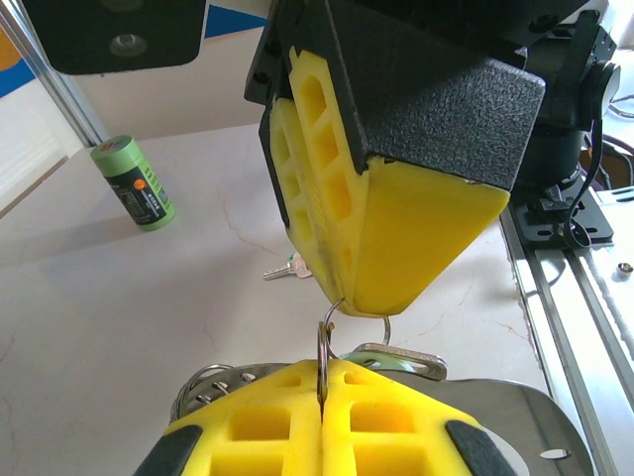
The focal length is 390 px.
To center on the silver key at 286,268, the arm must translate left.
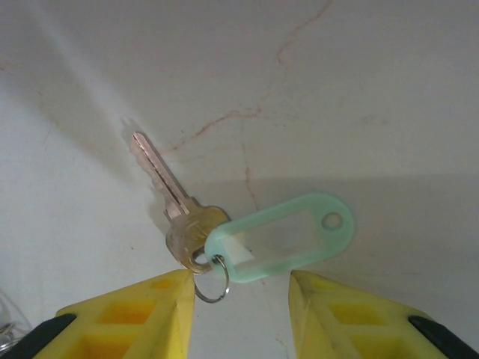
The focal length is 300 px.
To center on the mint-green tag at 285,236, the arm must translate right.
